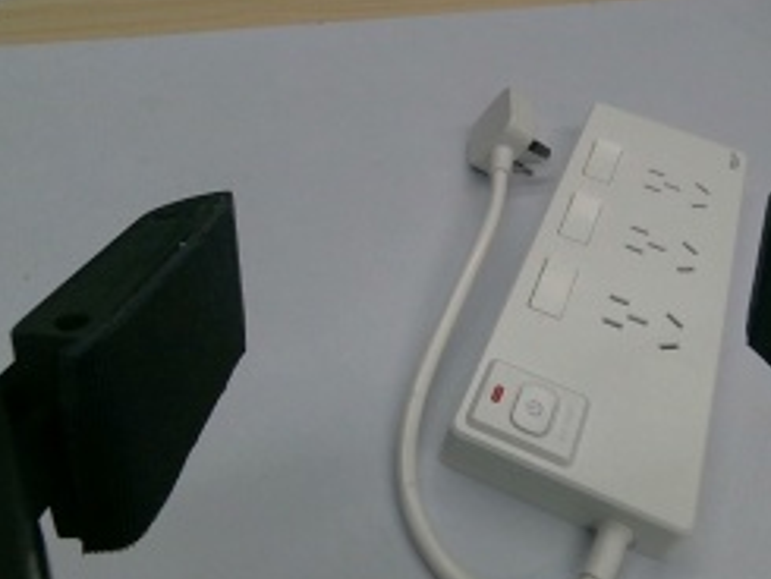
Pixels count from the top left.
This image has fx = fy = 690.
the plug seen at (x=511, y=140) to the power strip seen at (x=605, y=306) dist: 10.0 cm.
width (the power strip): 8.5 cm.
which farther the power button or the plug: The plug.
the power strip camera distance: 27.7 cm.
